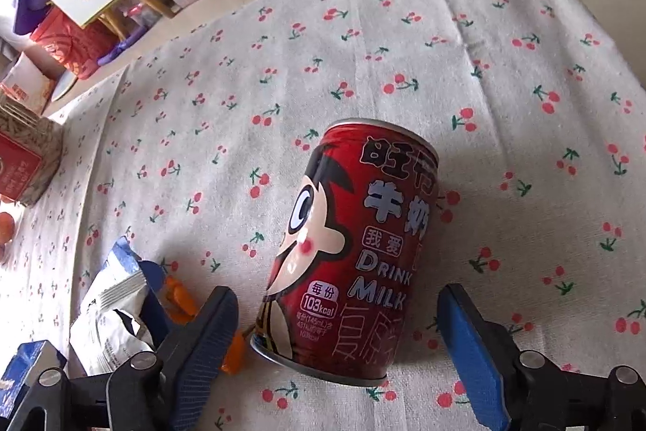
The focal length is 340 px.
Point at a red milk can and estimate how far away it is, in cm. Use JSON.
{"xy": [353, 249], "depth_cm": 9.7}
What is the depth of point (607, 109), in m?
0.127
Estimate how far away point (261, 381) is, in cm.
13.3
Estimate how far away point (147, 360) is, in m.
0.068
